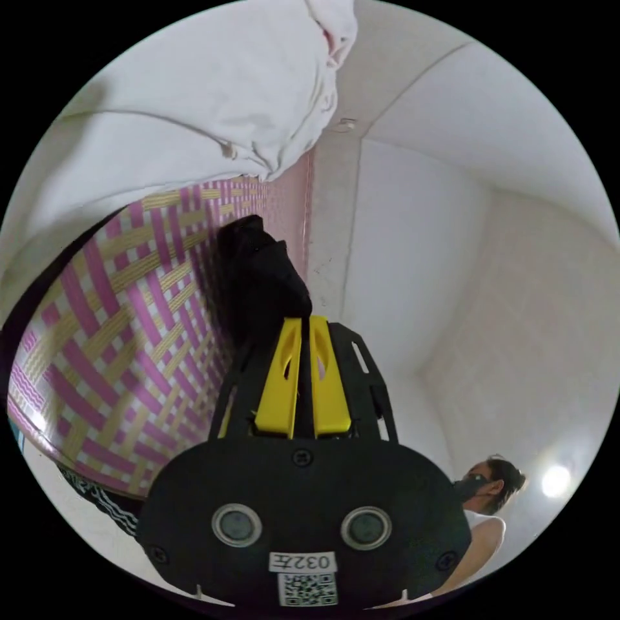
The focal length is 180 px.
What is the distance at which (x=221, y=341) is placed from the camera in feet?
1.204

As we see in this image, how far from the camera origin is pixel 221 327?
1.190 ft

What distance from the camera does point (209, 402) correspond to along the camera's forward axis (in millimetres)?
308
